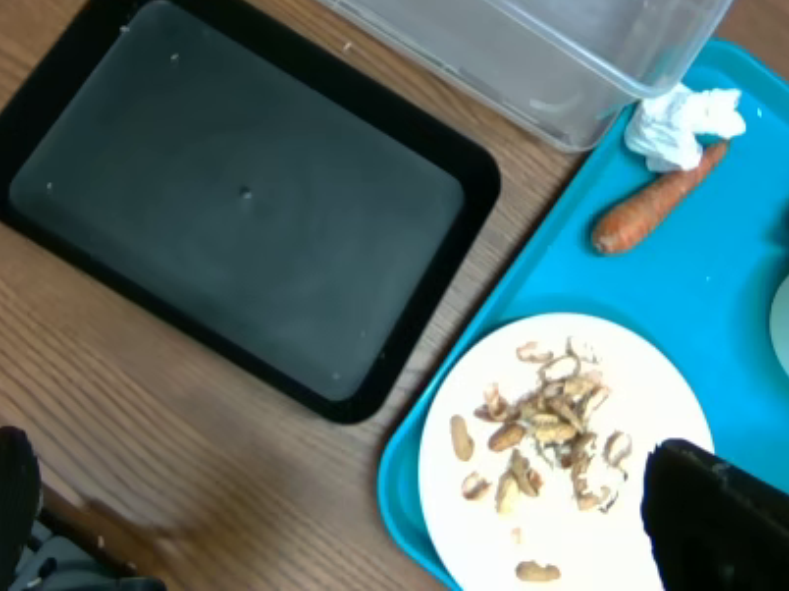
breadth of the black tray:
191 mm
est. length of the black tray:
275 mm
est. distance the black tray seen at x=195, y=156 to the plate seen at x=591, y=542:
339 mm
